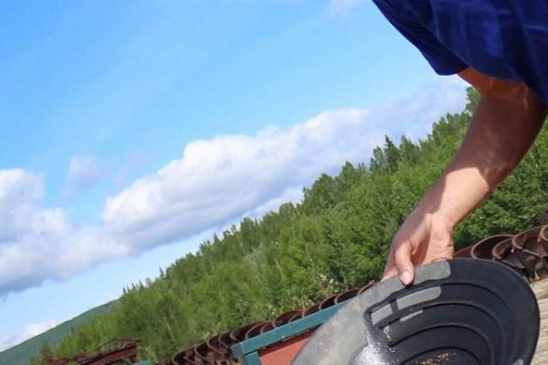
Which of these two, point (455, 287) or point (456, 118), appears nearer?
point (455, 287)

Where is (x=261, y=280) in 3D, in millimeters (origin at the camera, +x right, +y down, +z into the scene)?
(-485, 4361, 46840)

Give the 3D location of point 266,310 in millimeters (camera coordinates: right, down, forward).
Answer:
(-271, 5530, 45610)

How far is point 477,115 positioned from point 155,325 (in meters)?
53.2

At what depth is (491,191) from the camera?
228cm

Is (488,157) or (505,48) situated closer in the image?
(505,48)

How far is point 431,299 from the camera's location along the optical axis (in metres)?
2.11

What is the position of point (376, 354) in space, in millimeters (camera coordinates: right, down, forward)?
(211, 353, 2128)

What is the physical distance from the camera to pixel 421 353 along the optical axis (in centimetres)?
211

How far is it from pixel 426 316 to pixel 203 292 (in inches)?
2047

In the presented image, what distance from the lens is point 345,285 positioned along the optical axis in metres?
41.6

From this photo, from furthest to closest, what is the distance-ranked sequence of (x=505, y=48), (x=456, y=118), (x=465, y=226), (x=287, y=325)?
1. (x=456, y=118)
2. (x=465, y=226)
3. (x=287, y=325)
4. (x=505, y=48)

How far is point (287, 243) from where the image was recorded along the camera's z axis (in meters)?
47.8

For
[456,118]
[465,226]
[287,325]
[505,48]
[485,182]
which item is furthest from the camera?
[456,118]

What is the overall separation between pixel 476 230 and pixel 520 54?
31286 mm

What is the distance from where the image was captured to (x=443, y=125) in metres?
72.2

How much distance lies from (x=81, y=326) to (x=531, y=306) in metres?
66.2

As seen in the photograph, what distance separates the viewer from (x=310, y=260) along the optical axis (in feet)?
143

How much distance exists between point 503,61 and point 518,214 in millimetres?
28572

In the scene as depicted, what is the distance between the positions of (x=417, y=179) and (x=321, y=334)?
39.2 meters

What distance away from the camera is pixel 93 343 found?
2253 inches

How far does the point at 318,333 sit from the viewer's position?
2.10 meters

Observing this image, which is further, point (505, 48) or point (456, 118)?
point (456, 118)
